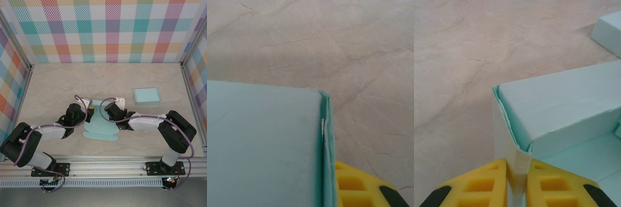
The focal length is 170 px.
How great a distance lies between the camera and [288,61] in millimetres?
180

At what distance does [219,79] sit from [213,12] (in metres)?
0.101

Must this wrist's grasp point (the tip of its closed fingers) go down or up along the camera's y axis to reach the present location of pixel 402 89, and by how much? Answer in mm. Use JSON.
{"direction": "up", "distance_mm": 48}

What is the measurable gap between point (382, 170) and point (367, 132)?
1.26 inches

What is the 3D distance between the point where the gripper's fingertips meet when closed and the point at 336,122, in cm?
6.4

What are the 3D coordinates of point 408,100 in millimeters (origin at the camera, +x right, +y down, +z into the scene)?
(88, -3, 149)

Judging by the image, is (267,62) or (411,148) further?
(267,62)

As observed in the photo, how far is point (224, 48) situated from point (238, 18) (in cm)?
4.6

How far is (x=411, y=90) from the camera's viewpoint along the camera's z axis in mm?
152

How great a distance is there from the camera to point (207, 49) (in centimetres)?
20.2

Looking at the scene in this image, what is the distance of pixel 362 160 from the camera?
0.452ft

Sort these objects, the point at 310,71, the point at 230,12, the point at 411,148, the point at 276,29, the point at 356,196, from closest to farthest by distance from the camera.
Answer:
the point at 356,196
the point at 411,148
the point at 310,71
the point at 276,29
the point at 230,12

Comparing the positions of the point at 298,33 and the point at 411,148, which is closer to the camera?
the point at 411,148

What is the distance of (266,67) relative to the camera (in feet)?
0.595

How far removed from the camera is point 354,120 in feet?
0.491

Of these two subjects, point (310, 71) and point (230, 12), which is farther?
point (230, 12)

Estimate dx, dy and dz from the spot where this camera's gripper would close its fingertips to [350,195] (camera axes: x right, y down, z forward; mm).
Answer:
(9, -3, -35)

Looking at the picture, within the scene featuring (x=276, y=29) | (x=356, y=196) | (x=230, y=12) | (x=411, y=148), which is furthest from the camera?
(x=230, y=12)

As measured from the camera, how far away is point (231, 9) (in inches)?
8.64

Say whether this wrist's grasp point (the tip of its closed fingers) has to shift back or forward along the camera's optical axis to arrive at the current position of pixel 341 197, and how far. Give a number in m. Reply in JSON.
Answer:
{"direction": "back", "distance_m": 0.034}

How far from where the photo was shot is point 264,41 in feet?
0.637

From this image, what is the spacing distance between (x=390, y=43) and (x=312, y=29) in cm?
8.6

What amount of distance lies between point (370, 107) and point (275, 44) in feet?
0.401

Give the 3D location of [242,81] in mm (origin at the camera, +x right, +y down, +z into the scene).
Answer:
(-71, -23, 180)

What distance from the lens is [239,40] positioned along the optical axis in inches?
7.87

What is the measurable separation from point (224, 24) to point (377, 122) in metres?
0.211

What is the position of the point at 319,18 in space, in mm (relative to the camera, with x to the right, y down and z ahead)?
(11, -98, 195)
